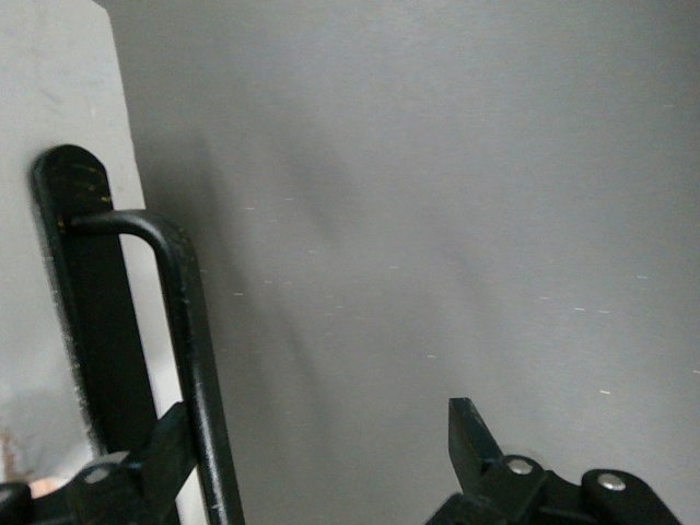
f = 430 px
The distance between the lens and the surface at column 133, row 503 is 0.088 metres.
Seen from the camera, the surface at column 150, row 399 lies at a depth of 0.161 metres.
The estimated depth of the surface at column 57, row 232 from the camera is 0.133 metres.
